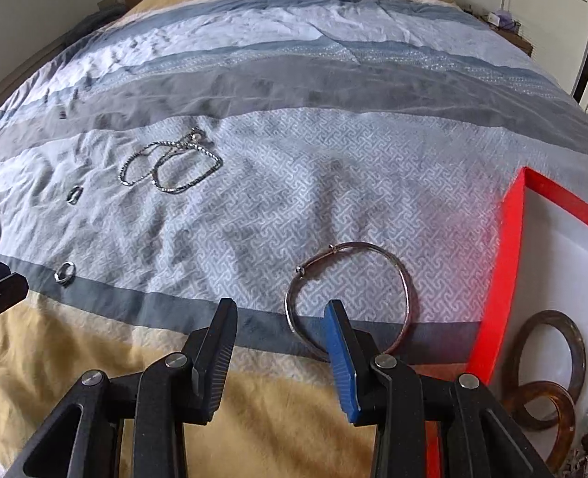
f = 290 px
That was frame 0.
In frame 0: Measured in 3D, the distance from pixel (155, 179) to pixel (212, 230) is 8.3cm.
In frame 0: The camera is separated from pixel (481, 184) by 17.9cm.
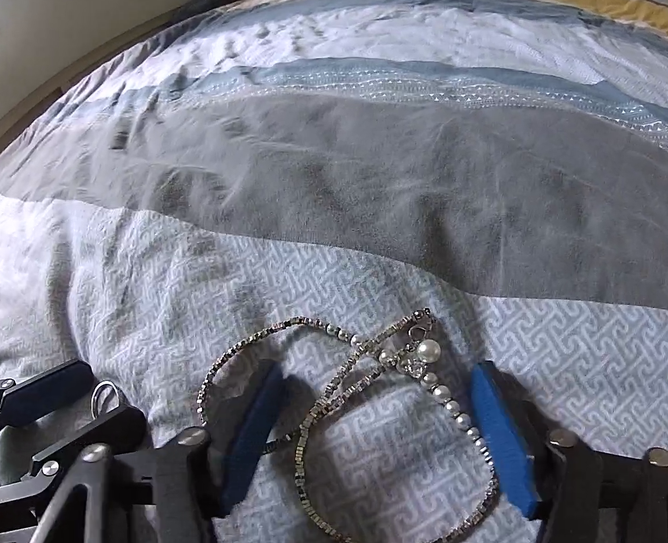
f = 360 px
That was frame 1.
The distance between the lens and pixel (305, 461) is 9.2cm.
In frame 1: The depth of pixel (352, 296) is 12.3cm.
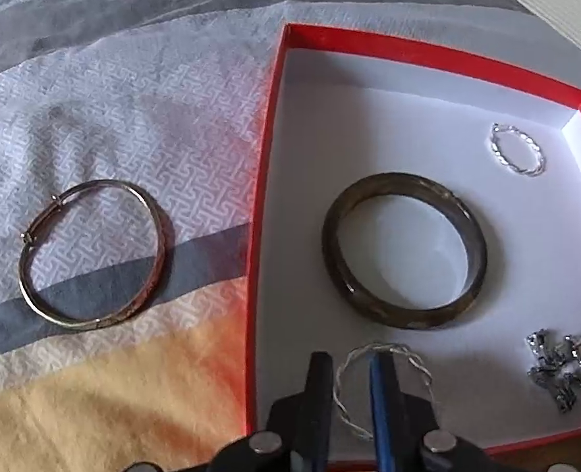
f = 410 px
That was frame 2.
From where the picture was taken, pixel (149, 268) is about 15.6cm away.
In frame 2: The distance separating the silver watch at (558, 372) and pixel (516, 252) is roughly 6.4cm.
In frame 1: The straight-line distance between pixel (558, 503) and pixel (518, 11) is 71.1cm.
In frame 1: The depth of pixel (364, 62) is 29.8cm.
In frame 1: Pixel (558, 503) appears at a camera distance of 4.7cm.
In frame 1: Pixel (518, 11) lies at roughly 45.0cm from the camera.
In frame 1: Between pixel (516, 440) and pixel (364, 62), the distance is 33.3cm.
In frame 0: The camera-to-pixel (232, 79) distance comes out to 29.8cm.
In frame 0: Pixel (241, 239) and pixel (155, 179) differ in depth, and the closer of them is pixel (241, 239).
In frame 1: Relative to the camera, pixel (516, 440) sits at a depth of 6.6cm.
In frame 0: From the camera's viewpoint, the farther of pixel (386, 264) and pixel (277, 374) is pixel (386, 264).
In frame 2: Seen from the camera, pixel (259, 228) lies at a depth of 13.9cm.
